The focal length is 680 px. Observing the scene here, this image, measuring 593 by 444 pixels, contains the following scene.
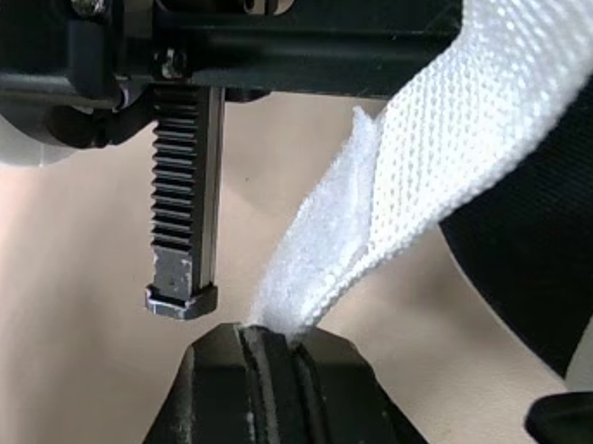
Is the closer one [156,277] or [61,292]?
[156,277]

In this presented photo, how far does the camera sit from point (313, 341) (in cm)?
8.3

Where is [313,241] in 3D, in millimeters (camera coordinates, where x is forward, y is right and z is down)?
(83, 2, 3)

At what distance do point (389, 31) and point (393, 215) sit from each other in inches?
0.95

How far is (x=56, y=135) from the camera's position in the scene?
4.79 inches

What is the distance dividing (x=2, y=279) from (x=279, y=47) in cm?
24.2

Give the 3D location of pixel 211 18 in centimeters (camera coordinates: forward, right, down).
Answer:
(9.5, -1.2, -2.8)

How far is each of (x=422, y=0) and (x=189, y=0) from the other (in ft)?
0.11

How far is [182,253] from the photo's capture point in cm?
13.1

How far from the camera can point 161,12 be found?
0.311 feet

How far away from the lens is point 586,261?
0.09 metres

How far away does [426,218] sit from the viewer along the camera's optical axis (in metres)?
0.07

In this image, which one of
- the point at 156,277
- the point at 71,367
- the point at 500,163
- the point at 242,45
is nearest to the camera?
the point at 500,163

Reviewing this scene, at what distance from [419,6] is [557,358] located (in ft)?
0.16

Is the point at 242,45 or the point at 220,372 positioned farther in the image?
the point at 242,45

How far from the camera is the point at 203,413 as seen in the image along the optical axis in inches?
2.59

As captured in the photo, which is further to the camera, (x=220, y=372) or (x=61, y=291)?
(x=61, y=291)

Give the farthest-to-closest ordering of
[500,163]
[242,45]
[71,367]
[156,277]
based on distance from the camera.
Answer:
[71,367] → [156,277] → [242,45] → [500,163]

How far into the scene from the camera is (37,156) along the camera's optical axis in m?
0.13

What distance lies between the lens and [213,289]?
13.7 cm

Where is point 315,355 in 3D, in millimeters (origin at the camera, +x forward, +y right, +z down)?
(78, 2, 15)

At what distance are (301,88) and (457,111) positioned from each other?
0.03 m
